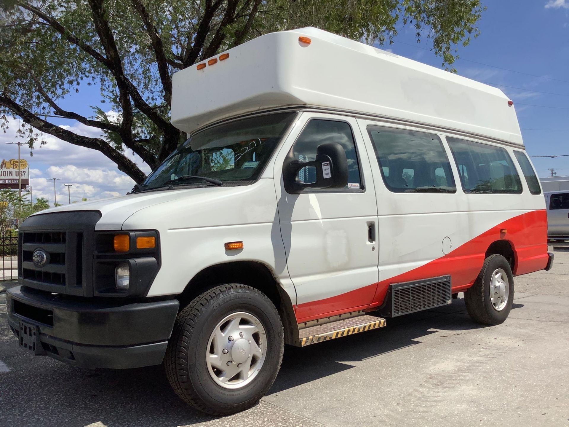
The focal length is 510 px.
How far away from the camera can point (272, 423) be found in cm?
356

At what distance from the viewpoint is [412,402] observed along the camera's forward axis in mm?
3939

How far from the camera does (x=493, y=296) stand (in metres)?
6.36

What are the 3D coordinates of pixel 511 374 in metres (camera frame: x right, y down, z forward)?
(2.04, 1.45, 4.56)

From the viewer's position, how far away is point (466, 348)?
5.43m

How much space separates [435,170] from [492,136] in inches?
62.6

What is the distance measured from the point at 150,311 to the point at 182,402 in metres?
1.09

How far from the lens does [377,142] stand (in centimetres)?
493

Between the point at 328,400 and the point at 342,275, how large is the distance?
1.04 metres

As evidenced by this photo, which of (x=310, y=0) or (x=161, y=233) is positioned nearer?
(x=161, y=233)

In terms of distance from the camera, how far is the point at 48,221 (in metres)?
3.80

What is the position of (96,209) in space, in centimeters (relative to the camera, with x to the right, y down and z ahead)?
(-129, -3, 348)

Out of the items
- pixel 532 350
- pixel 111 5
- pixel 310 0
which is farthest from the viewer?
pixel 111 5

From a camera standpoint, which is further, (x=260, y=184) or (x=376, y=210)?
(x=376, y=210)

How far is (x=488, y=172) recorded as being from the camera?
250 inches

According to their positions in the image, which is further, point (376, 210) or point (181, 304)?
point (376, 210)

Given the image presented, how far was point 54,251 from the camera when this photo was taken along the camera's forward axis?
3.68 m

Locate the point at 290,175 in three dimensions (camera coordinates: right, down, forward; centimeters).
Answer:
(5, -30, 402)

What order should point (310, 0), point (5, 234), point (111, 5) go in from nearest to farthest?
1. point (310, 0)
2. point (111, 5)
3. point (5, 234)

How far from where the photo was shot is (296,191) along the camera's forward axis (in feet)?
13.3

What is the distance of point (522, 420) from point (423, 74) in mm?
3613

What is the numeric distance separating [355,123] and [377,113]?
1.18 feet

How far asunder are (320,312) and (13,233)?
22260 millimetres
